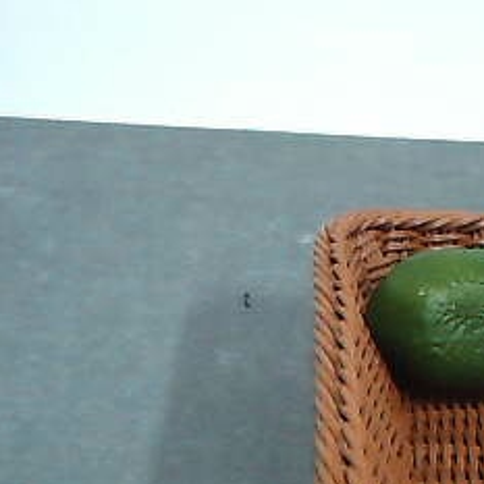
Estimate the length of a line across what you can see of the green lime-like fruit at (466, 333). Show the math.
Actual span ≈ 5.8 cm
Edges: (466, 248), (466, 395)
Apparent span = 395 - 248 = 147 px
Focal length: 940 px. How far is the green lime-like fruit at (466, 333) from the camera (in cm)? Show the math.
Depth = focal length × actual span / apparent span = 940 × 5.8 / 147 = 37.1 cm
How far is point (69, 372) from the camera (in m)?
0.407
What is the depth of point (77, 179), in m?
0.608
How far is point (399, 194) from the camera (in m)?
0.626
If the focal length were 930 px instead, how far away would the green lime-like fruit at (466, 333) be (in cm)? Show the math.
Depth = focal length × actual span / apparent span = 930 × 5.8 / 147 = 36.7 cm
